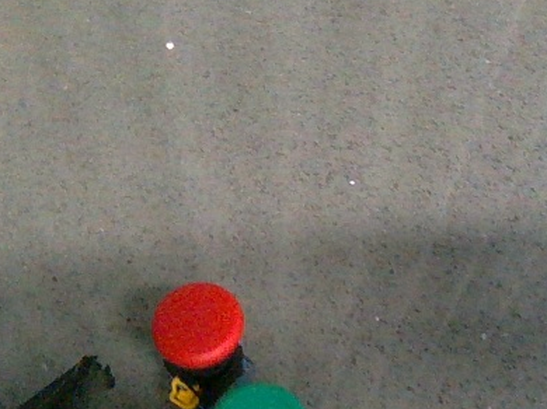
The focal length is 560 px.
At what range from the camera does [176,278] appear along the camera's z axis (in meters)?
0.31

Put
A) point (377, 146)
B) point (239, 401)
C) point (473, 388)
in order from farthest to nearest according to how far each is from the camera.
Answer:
point (377, 146) > point (473, 388) > point (239, 401)

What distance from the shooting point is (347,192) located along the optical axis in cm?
35.2

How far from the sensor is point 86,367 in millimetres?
92

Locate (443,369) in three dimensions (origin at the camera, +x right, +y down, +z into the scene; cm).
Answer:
(8.4, 8.1, 26.9)

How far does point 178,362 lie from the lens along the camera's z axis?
212mm

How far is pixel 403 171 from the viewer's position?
0.36m

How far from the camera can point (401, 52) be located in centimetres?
44.5

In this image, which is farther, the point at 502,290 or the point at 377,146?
the point at 377,146

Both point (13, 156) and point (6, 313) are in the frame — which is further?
point (13, 156)

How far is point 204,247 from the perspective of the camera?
1.072 ft

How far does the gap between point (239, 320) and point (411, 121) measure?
23.0cm

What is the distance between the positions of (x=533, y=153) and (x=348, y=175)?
12.6cm

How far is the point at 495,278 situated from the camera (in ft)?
1.01

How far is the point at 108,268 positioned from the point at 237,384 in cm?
10.8

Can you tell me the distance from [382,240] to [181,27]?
0.844ft

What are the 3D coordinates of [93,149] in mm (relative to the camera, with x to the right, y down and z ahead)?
(-121, -37, 383)

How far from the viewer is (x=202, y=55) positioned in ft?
1.46

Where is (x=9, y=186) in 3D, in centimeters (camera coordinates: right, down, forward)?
(-17.0, -1.1, 36.4)

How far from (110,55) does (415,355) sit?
1.068ft

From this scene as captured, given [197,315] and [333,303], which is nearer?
[197,315]

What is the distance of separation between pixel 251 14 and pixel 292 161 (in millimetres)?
171

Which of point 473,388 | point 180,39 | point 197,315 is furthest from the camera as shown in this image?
point 180,39
